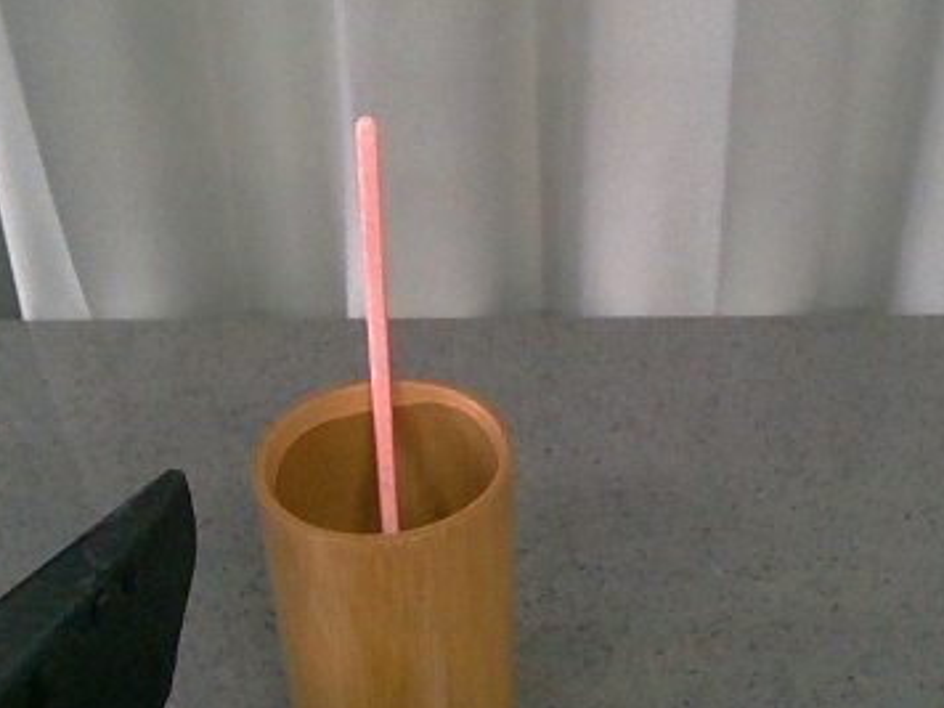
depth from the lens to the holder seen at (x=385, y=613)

roughly 319 mm

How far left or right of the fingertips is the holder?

left 50 mm

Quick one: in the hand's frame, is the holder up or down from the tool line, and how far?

down 181 mm

